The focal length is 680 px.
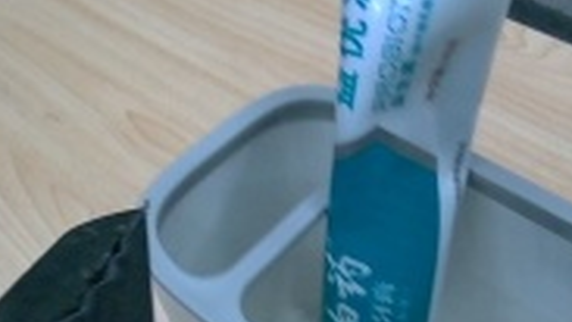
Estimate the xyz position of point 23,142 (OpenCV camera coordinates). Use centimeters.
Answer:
(-13.1, -0.9, 34.8)

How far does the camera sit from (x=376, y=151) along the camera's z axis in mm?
149

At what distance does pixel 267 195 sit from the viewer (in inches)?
8.20

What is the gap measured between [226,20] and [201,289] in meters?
0.275

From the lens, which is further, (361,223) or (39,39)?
(39,39)

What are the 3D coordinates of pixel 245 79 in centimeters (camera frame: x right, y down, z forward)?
(-2.1, -4.3, 36.9)

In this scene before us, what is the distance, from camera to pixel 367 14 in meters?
0.138

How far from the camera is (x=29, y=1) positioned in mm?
428

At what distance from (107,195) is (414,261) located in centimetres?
19.4

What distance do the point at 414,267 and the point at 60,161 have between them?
22.5 centimetres

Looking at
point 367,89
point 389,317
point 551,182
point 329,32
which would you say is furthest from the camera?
point 329,32

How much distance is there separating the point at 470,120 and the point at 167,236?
0.082m

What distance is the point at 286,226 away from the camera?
0.534 feet

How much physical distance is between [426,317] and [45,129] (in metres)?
0.245

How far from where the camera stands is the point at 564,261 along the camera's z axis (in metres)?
0.168

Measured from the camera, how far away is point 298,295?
0.577 ft

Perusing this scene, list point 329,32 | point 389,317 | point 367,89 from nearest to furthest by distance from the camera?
point 367,89
point 389,317
point 329,32

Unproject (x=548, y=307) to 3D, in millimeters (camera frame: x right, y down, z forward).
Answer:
(72, 40, 181)

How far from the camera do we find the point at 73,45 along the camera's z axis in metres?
0.396

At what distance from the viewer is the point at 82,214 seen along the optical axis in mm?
314

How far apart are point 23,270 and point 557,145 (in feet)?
0.828

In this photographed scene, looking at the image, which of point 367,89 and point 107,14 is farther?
point 107,14
